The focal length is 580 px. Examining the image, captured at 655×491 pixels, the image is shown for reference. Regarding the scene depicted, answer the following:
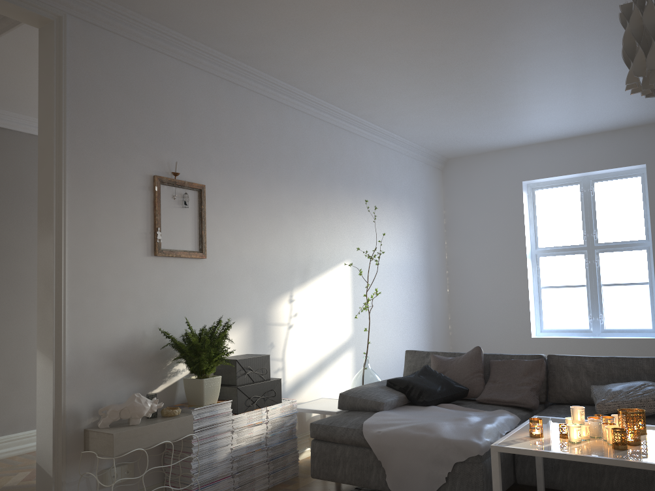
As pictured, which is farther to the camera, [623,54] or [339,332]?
[339,332]

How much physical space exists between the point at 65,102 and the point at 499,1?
2.39m

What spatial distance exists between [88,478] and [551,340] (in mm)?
4834

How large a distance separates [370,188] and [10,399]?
3556mm

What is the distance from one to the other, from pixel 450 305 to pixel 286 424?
11.5 feet

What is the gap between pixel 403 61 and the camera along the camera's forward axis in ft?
13.2

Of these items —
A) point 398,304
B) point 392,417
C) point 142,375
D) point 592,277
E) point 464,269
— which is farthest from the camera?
point 464,269

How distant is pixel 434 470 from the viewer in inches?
118

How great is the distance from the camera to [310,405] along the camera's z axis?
13.6ft

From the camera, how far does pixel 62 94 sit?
2.92 meters

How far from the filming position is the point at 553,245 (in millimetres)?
6417

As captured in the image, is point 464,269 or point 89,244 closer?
point 89,244

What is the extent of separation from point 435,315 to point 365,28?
147 inches

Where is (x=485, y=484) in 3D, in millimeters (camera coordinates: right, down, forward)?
(793, 1200, 2887)

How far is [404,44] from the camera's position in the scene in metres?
3.75

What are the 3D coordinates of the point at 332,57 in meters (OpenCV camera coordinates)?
(0.03, -1.26, 3.91)

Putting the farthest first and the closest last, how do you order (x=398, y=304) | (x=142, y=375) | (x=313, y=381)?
(x=398, y=304) → (x=313, y=381) → (x=142, y=375)

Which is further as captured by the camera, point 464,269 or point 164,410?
point 464,269

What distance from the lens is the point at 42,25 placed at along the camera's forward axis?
2987mm

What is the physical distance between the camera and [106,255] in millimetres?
3059

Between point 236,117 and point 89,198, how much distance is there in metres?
1.32

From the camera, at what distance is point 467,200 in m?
6.75

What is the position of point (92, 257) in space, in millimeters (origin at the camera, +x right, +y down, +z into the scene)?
(-1215, 64, 2989)
